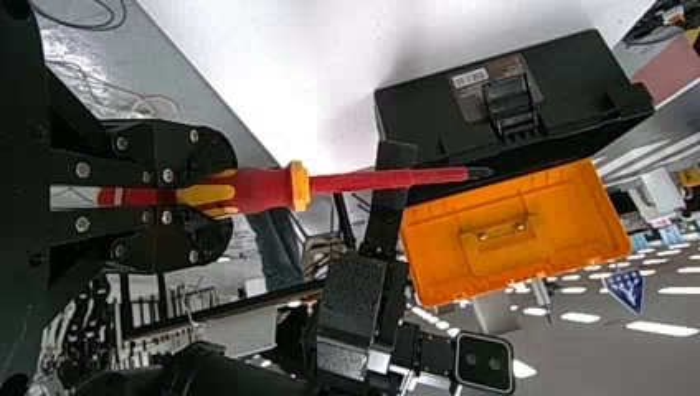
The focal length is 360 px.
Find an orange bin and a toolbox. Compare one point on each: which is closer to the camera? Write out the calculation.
Orange bin: at (529, 226), depth ≈ 63.4 cm
Toolbox: at (515, 113), depth ≈ 47.1 cm
Comparison: 47.1 < 63.4
Closer to the camera: toolbox
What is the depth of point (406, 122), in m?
0.496
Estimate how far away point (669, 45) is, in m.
2.208
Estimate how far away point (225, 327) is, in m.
1.640
